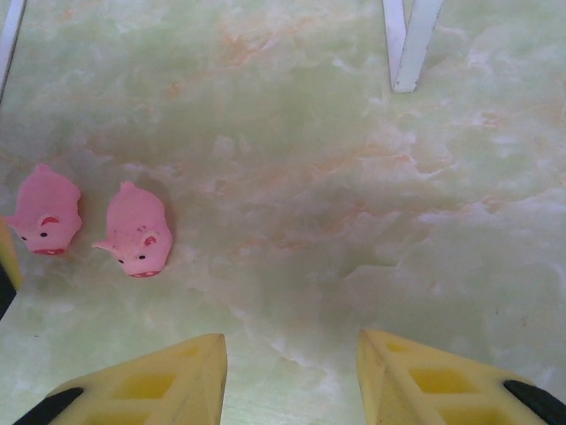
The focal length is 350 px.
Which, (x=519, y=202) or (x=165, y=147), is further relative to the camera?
(x=165, y=147)

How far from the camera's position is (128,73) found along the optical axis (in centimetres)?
23.5

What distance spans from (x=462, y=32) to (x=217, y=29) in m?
0.16

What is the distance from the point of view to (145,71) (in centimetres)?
23.4

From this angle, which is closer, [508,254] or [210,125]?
[508,254]

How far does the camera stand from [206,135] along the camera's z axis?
212mm

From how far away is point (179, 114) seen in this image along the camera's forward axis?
22.0 centimetres

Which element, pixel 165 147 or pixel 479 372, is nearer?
pixel 479 372

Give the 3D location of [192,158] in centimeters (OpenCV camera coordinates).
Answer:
(-5.7, -3.3, 20.9)

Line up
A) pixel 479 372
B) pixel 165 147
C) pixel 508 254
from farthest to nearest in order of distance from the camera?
pixel 165 147 > pixel 508 254 > pixel 479 372

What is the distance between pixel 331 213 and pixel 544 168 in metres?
0.11

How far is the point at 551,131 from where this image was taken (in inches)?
7.19

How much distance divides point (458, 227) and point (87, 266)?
0.679 ft

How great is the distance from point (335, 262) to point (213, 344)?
109 millimetres

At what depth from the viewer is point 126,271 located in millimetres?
178

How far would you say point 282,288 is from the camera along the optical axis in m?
0.18

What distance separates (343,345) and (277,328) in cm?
3.4

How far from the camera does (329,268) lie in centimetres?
17.9

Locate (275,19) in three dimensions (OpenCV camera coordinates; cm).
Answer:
(-0.7, -13.0, 23.0)

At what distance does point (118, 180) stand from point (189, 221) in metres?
0.06

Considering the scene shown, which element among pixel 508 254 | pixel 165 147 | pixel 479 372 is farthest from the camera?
pixel 165 147

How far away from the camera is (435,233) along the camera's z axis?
6.94 inches

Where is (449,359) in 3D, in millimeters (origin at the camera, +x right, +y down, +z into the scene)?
(35, 31, 72)
